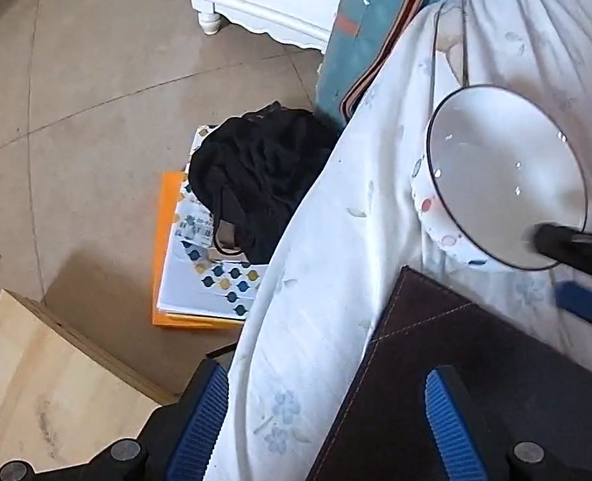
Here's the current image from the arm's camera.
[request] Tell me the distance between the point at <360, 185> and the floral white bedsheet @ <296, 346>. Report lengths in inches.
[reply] 4.0
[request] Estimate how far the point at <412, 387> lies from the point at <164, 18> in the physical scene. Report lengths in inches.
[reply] 36.9
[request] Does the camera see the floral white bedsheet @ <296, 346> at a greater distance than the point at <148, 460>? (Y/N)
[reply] Y
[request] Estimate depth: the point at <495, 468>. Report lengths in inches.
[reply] 2.6
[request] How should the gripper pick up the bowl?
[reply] Gently, by its rim
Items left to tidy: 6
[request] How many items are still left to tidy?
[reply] There are 6 items left to tidy.
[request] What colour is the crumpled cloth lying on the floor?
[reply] Black
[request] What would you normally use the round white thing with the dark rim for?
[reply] Holding food
